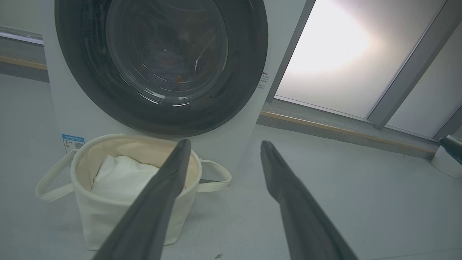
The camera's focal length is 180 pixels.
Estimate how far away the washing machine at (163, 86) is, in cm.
49.3
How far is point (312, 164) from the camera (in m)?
1.058
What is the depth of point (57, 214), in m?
0.477
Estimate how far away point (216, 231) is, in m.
0.565
